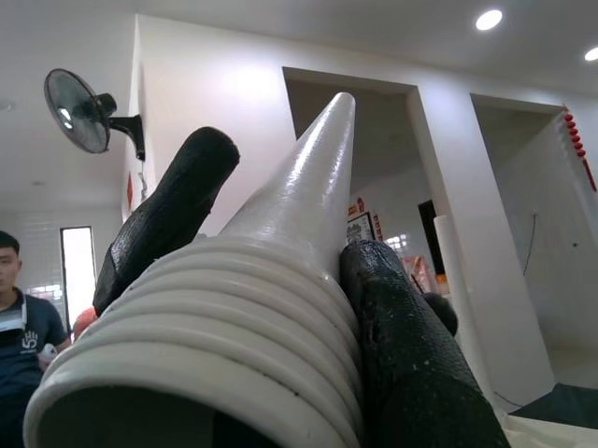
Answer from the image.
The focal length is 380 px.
Question: Point (285,173) farther than point (34,406) by? Use centimetres. Leave out the unit.
Answer: 5.0

Question: Does point (27,434) lie beyond 4 cm of the camera?
Answer: Yes

Question: Depth to point (393,312), please. Use centimetres. Leave out the unit.
Answer: 6.5

Question: In this picture, how far from the camera is point (55,363)? Use centimetres. Leave out the unit.
Answer: 6.8

